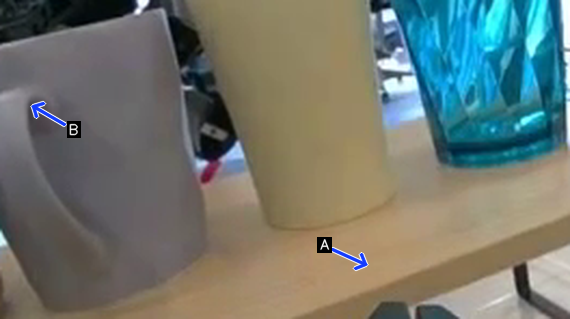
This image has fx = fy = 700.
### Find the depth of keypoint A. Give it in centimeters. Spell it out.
Twenty-four centimetres

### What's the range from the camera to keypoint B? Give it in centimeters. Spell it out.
Twenty-four centimetres

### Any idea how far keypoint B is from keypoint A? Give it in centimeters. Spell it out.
Twelve centimetres

